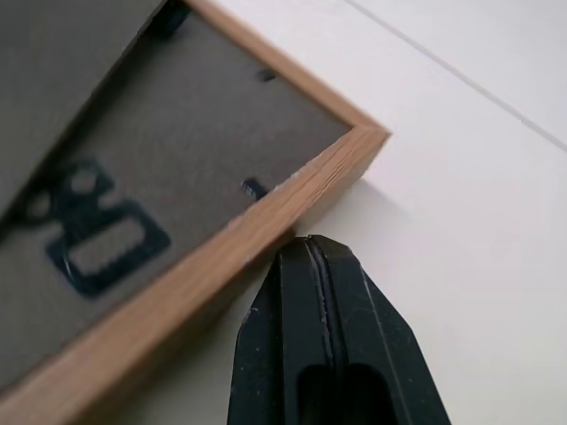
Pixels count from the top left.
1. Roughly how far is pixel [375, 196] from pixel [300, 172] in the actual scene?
Roughly 47 millimetres in a straight line.
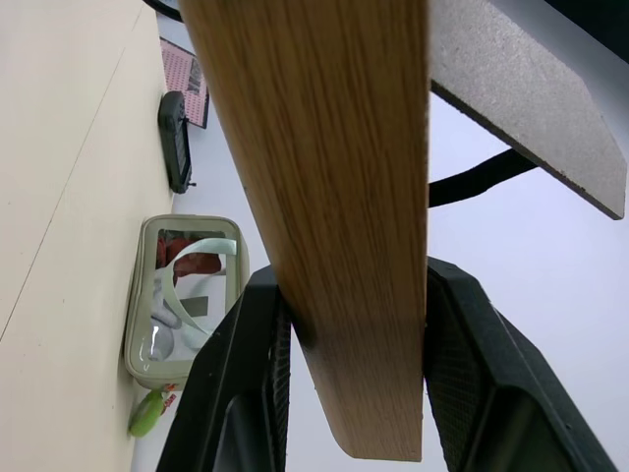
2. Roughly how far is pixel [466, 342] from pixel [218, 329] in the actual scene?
Roughly 41 millimetres in a straight line.
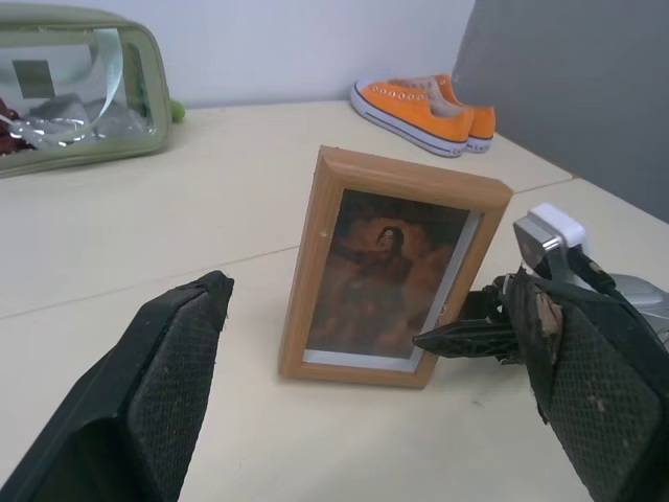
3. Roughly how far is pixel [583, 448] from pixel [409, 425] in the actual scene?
Roughly 214 millimetres in a straight line.
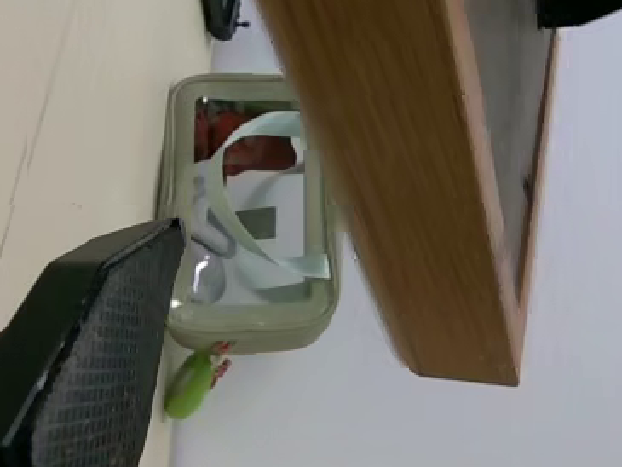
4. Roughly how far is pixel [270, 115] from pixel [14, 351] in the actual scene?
Roughly 516 millimetres in a straight line.
